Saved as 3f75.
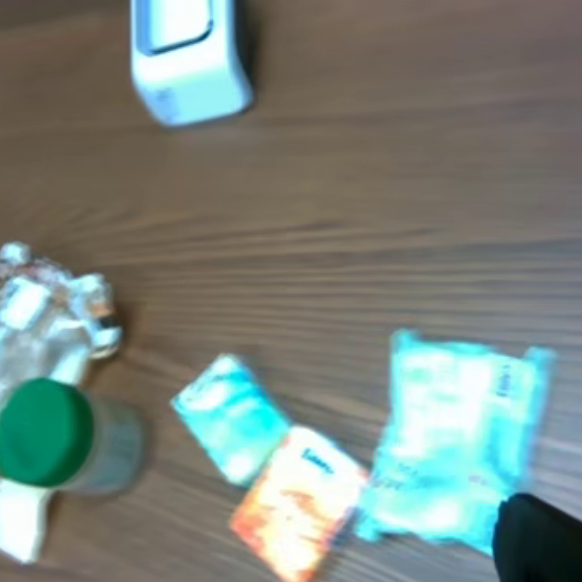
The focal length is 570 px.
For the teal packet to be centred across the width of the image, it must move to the left.
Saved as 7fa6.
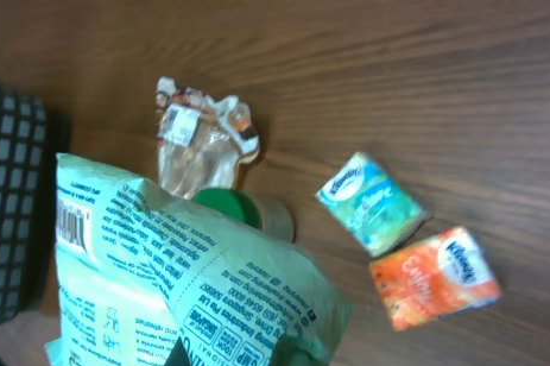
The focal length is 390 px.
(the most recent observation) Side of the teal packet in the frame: right.
